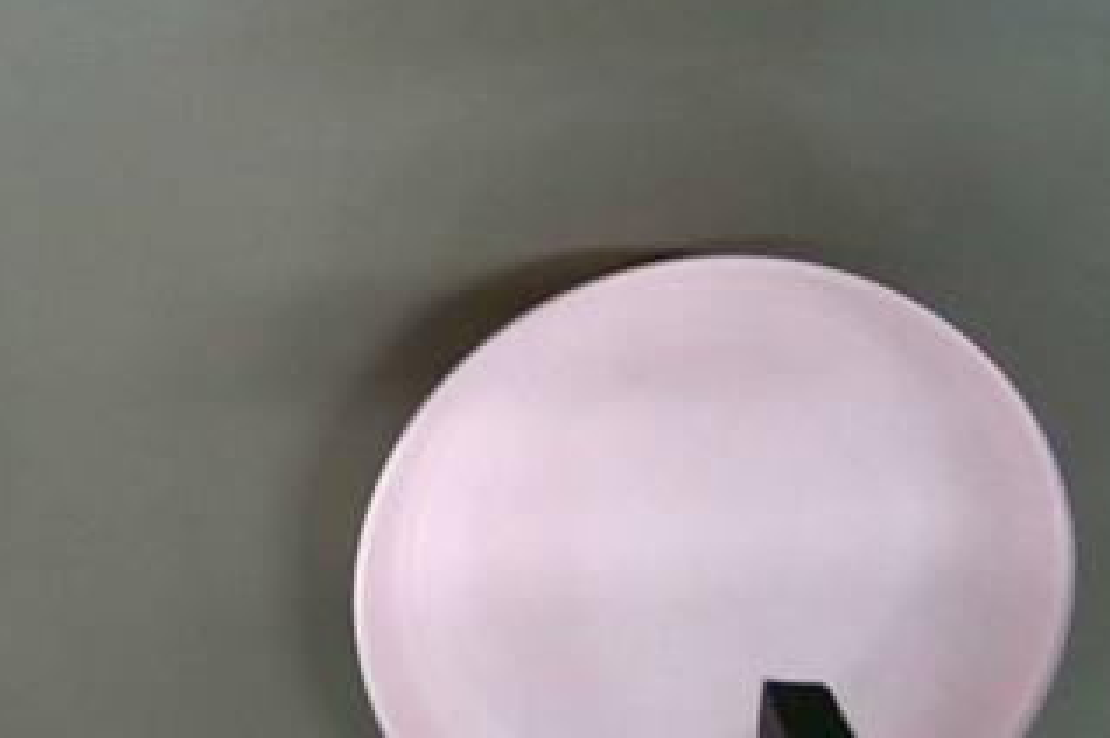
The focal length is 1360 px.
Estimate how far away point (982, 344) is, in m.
0.398
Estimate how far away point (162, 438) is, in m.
0.383
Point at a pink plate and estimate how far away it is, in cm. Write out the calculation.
Position in the image: (716, 477)
Endpoints: (380, 714), (1044, 441)
Span in pixels = √((1044 - 380)² + (714 - 441)²) = 718 px
Real span ≈ 20.0 cm
Depth = focal length · real span / span in pixels = 1360 · 20.0 / 718 = 37.9 cm
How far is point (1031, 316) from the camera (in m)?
0.396
